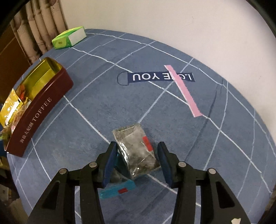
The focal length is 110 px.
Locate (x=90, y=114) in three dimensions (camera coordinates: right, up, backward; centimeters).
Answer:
(-7.6, 0.4, -15.9)

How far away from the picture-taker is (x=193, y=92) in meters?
0.18

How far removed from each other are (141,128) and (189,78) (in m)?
0.16

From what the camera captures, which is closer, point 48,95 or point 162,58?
point 48,95

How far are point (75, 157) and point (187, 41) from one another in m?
0.36

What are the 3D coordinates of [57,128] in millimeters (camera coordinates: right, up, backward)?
(-143, -19, -149)

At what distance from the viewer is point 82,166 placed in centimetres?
12.5

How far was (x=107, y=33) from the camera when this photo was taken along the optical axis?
312 millimetres

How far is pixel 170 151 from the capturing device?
13.4 centimetres

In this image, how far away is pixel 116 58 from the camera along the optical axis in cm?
22.2

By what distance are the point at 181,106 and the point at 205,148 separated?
3.08 inches

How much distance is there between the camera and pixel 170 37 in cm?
23.3

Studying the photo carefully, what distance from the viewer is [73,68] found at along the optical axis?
0.714 feet

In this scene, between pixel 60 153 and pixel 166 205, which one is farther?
pixel 60 153

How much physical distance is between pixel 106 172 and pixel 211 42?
1.050 feet

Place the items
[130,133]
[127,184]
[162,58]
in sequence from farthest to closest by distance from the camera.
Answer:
1. [162,58]
2. [130,133]
3. [127,184]

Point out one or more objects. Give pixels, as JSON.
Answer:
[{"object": "clear snack packet", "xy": [136, 149]}]

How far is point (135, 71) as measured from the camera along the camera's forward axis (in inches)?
7.84
